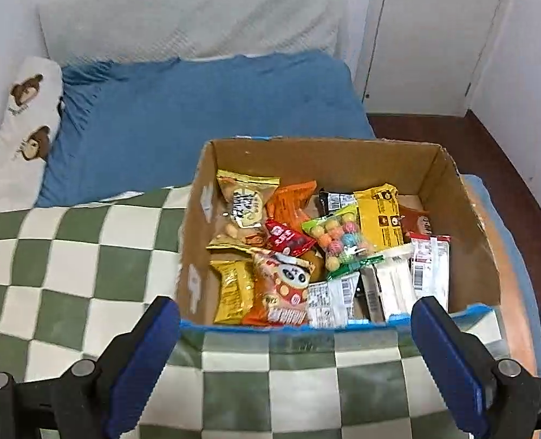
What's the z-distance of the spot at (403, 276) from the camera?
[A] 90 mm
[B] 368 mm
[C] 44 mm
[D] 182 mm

B

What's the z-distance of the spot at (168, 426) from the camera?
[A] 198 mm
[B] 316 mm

B

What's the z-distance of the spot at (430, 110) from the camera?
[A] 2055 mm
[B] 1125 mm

A

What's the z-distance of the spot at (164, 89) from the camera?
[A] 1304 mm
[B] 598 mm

A

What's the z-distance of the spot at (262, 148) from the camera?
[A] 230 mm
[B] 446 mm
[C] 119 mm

B

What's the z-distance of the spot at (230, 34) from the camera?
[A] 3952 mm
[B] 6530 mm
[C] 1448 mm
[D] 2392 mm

C

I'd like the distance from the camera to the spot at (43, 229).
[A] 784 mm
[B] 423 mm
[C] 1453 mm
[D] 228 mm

B

